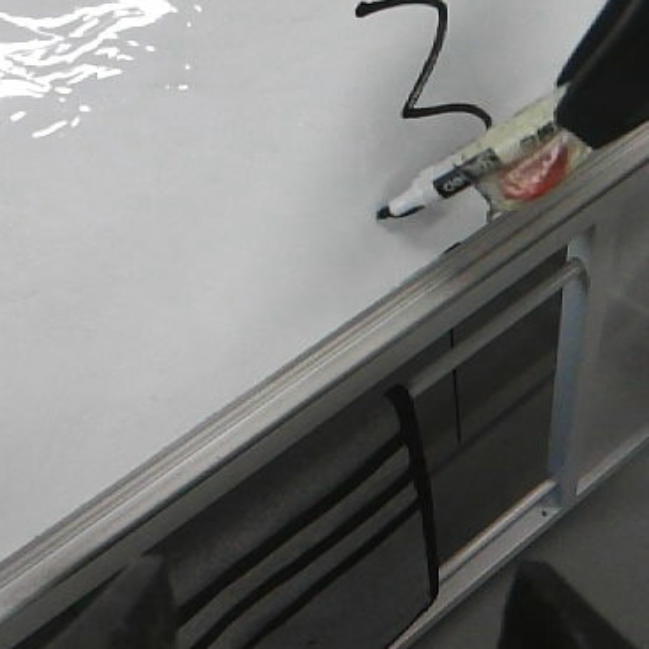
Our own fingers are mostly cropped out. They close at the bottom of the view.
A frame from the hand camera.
The glossy whiteboard @ (76, 206) on the left side of the tool?
A: Yes B: No
Answer: A
Still short of the glossy whiteboard @ (76, 206) after the jaws advance 30 centimetres straight ahead?
A: Yes B: No
Answer: B
